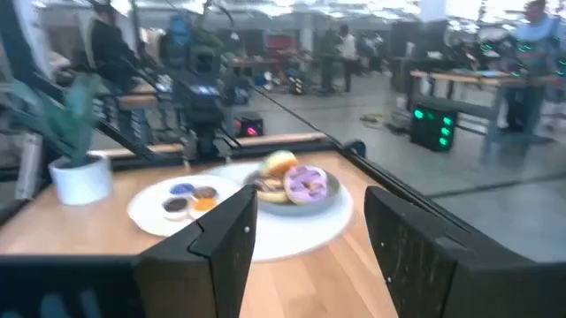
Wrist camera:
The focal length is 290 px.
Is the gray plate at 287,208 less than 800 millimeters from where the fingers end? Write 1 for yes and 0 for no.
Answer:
1
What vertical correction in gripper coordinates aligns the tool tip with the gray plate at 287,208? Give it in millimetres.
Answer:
207 millimeters down
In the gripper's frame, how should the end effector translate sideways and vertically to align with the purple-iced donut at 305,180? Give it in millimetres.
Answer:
32 millimeters right; 172 millimeters down
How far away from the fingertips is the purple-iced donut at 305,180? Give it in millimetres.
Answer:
427 millimeters
